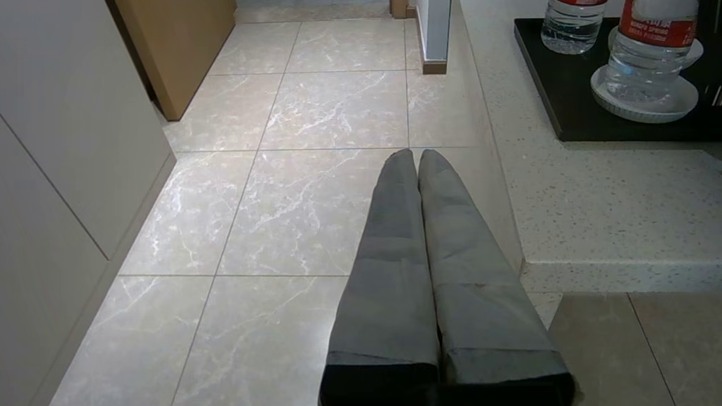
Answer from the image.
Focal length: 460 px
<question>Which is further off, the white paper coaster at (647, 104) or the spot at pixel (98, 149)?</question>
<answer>the spot at pixel (98, 149)</answer>
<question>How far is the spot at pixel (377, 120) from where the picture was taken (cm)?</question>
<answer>approximately 201.1 cm</answer>
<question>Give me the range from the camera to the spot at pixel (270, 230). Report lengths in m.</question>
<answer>approximately 1.566 m</answer>
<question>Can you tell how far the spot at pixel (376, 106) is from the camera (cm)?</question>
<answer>approximately 208.8 cm</answer>
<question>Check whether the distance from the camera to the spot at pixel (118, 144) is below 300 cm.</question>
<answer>yes</answer>
